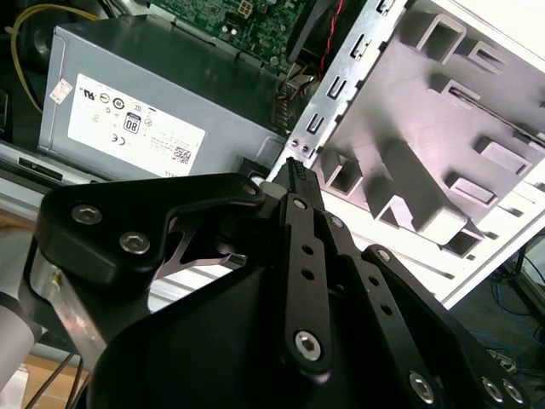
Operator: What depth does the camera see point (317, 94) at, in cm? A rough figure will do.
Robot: 18
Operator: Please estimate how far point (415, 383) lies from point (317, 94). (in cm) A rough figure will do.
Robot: 14
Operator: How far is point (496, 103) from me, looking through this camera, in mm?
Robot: 334
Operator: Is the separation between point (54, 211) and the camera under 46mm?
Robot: nope
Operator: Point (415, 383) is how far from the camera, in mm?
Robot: 65
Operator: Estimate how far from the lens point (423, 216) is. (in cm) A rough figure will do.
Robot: 25
